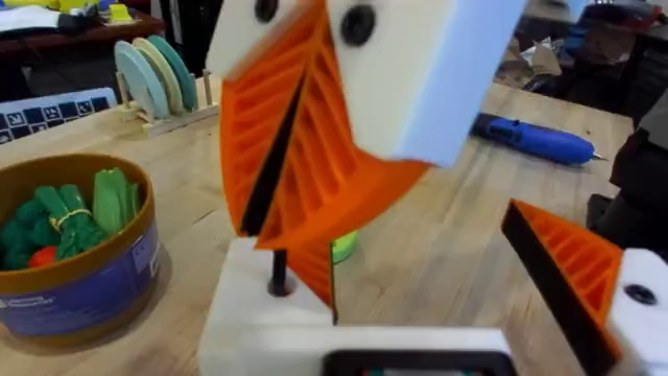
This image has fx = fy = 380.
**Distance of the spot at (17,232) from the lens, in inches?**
11.8 inches

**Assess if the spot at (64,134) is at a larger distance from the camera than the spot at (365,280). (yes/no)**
Yes

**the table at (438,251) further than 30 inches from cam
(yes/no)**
No

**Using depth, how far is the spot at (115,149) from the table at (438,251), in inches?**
17.3 inches

